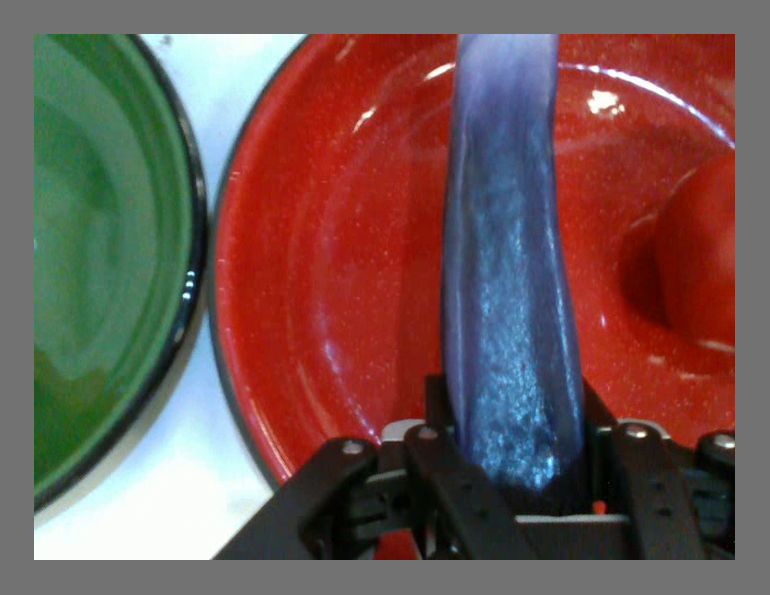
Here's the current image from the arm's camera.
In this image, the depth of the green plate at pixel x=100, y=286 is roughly 0.25 m.
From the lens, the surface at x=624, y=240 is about 0.25 m away.
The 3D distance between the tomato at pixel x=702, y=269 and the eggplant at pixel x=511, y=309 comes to 0.08 m.
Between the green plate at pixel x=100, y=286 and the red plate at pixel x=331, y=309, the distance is 0.09 m.
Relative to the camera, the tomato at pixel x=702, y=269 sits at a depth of 0.21 m.
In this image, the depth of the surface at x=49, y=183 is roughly 0.26 m.
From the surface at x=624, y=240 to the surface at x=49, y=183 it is 0.22 m.
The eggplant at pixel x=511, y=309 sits 0.16 m from the camera.
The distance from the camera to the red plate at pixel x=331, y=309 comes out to 0.25 m.
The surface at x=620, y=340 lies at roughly 0.25 m from the camera.
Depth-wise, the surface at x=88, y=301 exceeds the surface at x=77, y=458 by 0.04 m.
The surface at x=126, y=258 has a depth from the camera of 0.25 m.
